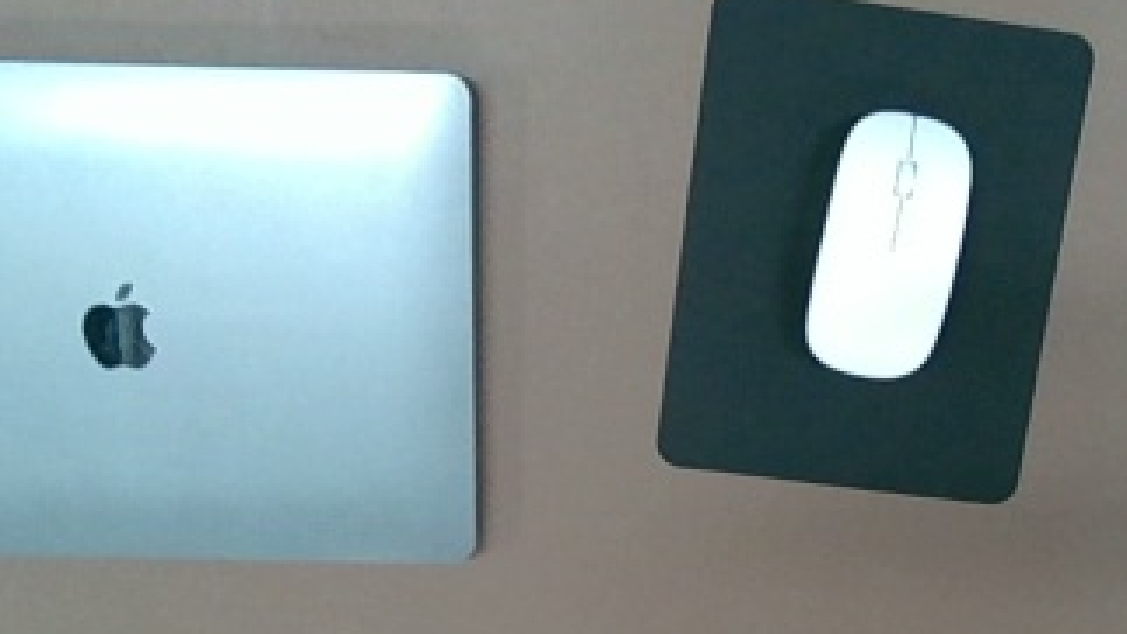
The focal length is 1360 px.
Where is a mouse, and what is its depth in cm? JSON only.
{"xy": [894, 243], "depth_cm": 57.0}
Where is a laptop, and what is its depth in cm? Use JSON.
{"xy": [103, 302], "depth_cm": 57.6}
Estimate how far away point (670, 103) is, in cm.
57.7
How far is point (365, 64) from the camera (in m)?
0.567
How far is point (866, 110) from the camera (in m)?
0.581
